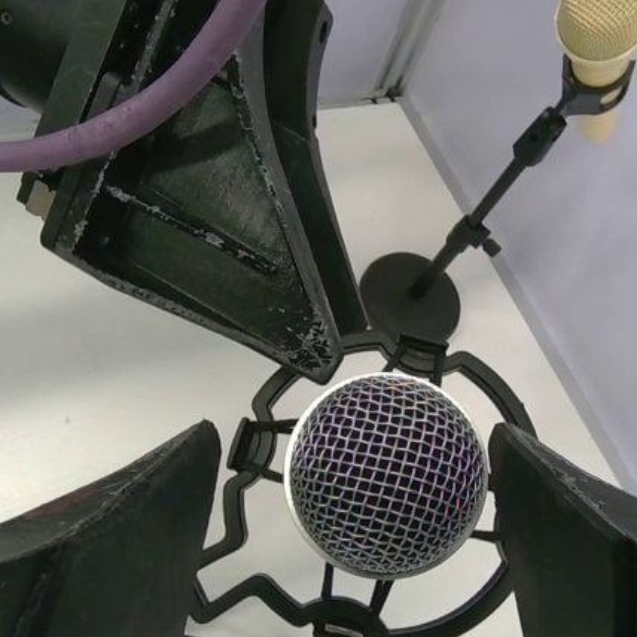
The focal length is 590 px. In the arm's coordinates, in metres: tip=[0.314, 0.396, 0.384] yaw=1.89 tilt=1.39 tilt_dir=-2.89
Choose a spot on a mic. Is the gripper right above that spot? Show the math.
Mic: pixel (387, 457)
Where the gripper would land: (354, 436)
Error right in the image ≈ 0.003 m
Error up in the image ≈ -0.010 m
Image right, in the arm's axes = (cos(yaw), sin(yaw)) = (cos(1.89), sin(1.89)) = (-0.314, 0.949)
Image up, in the arm's axes = (-sin(yaw), cos(yaw)) = (-0.949, -0.314)
Move = error right · image right + error up · image up = 0.003 · (-0.314, 0.949) + (-0.010) · (-0.949, -0.314) = (0.009, 0.006) m
New position = tip + move = (0.314, 0.396) + (0.009, 0.006) = (0.323, 0.402) m
Distance to move = √(0.009² + 0.006²) = 0.011 m
Lined up (within 0.02 m)? 0.011 < 0.02, so yes
